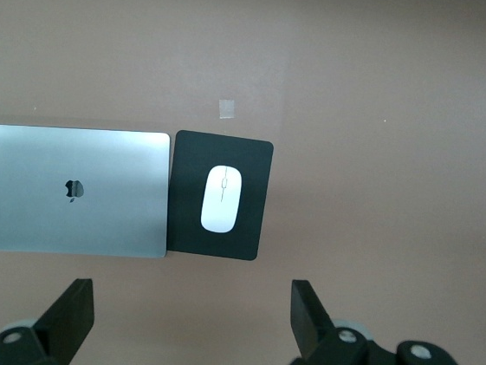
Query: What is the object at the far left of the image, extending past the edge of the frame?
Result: It is a closed laptop with an apple-shaped logo on its lid.
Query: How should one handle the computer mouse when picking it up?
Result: One should grip it gently by its two long sides and lift it straight up, avoiding pressure on its buttons.
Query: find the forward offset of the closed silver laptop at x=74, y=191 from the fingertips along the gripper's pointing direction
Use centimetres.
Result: 38.7 cm
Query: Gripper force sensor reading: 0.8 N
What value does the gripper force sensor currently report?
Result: 0.8 N.
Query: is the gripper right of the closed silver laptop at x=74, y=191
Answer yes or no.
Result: yes
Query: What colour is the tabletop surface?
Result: Beige-brown.
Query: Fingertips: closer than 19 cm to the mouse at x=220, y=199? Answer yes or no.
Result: no
